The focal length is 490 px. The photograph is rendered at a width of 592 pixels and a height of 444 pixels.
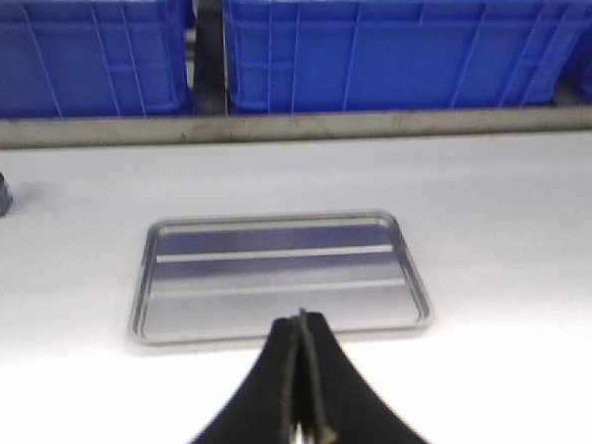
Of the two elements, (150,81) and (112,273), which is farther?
(150,81)

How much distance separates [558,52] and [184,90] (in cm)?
43.8

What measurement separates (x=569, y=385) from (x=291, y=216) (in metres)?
0.267

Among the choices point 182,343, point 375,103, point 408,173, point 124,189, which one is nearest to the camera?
point 182,343

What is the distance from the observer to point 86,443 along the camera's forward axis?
31.6cm

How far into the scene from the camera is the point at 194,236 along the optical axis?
0.467 metres

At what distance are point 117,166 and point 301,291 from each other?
279 millimetres

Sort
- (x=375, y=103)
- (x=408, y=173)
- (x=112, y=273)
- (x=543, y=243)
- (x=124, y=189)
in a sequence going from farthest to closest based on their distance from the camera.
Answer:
(x=375, y=103) > (x=408, y=173) > (x=124, y=189) > (x=543, y=243) > (x=112, y=273)

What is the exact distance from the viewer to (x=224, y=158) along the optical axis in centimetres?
58.0

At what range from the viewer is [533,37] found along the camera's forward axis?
559 mm

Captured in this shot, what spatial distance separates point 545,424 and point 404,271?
15.4 cm

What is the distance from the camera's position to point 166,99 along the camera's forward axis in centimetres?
57.5

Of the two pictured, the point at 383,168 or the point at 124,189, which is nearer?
the point at 124,189

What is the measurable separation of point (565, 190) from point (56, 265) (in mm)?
523

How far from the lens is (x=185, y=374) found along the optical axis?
0.356 m

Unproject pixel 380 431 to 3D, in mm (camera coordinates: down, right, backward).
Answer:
(29, 12, -70)

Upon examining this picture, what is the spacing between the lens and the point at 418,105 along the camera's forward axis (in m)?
0.617

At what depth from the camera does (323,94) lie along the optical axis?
0.594 m

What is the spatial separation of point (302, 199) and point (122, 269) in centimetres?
19.3

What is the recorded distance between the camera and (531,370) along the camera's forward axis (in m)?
0.370

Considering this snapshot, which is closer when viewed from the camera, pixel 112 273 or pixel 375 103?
pixel 112 273

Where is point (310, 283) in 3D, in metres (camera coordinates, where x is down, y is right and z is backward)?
(0.053, 0.012, -0.426)

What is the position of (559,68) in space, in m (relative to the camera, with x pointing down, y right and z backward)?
(-0.182, 0.313, -0.596)
